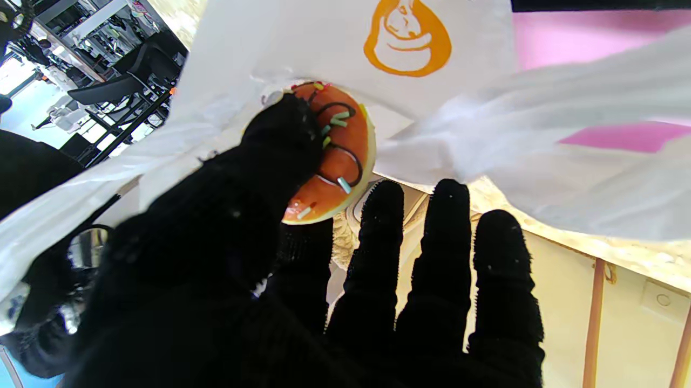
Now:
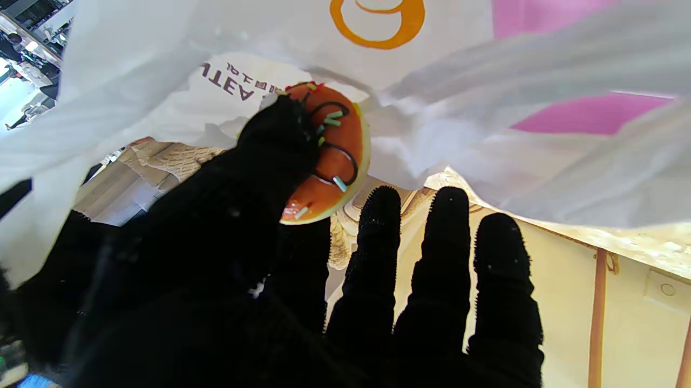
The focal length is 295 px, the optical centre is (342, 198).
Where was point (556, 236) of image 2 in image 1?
[556, 245]
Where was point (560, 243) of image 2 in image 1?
[560, 253]
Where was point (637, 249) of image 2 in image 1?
[632, 260]
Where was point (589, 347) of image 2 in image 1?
[585, 352]
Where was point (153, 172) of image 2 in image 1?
hidden
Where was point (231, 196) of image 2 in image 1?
on the gripper
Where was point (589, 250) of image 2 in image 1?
[587, 260]
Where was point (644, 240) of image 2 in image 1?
[638, 251]
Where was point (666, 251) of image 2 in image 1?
[659, 262]
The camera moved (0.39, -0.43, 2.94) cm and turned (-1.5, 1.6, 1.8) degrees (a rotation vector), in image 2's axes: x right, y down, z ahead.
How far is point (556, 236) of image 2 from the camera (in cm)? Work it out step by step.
Match in image 1: (556, 245)
Lens distortion: small
Corrected for the turn = (556, 245) rotated by (1.5, -1.6, -1.8) degrees = (544, 230)
Shift in x = 544 - 556 = -12 px
Pixels from centre = 544 - 342 = 202 px
Depth = (focal length * move right - pixels from centre * move ahead) / shift = (295 * 0.39 - 202 * 2.94) / (-12) = (115.05 - 593.88) / (-12) = -478.83 / (-12) = 39.9 cm
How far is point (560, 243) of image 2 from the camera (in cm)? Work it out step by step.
Match in image 1: (560, 253)
Lens distortion: small
Corrected for the turn = (560, 253) rotated by (1.5, -1.6, -1.8) degrees = (548, 237)
Shift in x = 548 - 560 = -12 px
Pixels from centre = 548 - 342 = 206 px
Depth = (focal length * move right - pixels from centre * move ahead) / shift = (295 * 0.39 - 206 * 2.94) / (-12) = (115.05 - 605.64) / (-12) = -490.59 / (-12) = 40.9 cm
